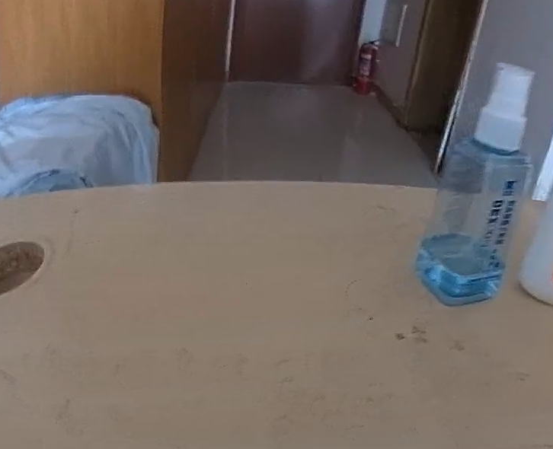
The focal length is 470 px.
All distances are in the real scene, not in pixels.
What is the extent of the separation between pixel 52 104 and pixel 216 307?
1350mm

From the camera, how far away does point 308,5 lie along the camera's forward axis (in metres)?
3.54

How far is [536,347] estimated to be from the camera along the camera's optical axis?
0.21 meters

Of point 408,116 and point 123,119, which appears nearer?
point 123,119

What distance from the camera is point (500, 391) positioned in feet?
0.60

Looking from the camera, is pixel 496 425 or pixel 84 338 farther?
pixel 84 338

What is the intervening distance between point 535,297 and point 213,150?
91.46 inches

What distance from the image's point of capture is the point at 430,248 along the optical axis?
0.24m

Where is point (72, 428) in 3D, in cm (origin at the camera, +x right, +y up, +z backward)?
(-8.7, -7.6, -16.6)

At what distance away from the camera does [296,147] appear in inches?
100.41

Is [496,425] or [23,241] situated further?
[23,241]

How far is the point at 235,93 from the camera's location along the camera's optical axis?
137.25 inches

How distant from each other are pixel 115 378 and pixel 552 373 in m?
0.21

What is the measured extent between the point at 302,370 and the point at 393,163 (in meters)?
2.35

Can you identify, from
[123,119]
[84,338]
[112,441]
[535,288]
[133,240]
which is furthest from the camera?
[123,119]

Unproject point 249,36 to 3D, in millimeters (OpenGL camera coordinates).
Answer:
(-281, 1559, -3655)

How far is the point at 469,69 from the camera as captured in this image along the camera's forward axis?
2033 mm

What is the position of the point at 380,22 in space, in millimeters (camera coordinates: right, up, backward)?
(757, 1722, -3604)

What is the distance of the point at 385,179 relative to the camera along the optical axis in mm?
2251

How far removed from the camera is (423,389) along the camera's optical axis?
0.18m

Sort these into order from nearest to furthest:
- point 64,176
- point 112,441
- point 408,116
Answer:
1. point 112,441
2. point 64,176
3. point 408,116

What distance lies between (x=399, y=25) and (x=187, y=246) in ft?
10.89

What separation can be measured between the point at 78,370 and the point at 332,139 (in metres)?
2.58
